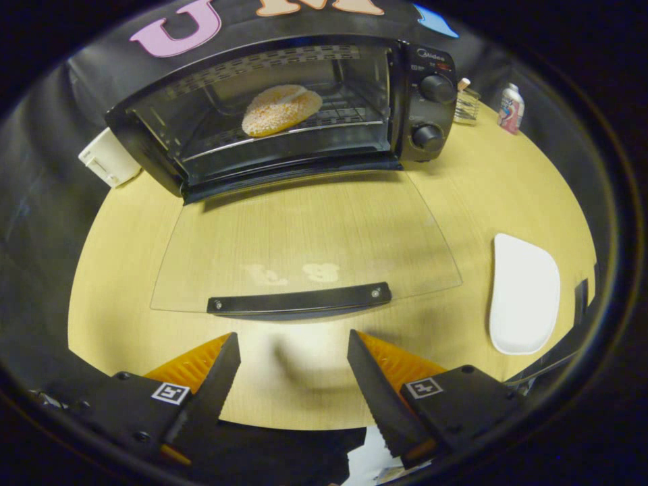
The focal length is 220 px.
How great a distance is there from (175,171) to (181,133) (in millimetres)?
65

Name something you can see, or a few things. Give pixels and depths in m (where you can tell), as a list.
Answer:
- white bottle [511,107]
- wire rack [344,118]
- white box [108,158]
- small glass jar [466,101]
- round sesame bun [281,109]: 0.174 m
- white empty plate [523,293]

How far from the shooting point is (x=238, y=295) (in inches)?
7.77

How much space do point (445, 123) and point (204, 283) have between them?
32.8 centimetres

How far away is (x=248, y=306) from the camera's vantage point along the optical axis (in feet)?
0.540

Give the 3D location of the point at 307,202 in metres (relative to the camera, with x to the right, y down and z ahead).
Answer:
(-0.018, -0.053, 0.247)

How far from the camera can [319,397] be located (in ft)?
0.476

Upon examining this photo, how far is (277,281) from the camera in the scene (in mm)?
203

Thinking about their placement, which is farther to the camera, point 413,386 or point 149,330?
point 149,330

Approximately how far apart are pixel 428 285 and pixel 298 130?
21.7cm

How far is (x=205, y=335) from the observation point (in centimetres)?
17.7

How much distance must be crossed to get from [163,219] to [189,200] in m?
0.081

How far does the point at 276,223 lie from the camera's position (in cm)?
23.5

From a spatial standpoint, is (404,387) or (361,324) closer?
(404,387)

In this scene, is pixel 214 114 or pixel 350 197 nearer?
pixel 350 197

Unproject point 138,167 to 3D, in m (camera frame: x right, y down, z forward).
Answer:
(-0.393, -0.200, 0.327)

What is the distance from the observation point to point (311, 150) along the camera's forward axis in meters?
0.232

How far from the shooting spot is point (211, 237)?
0.767 ft
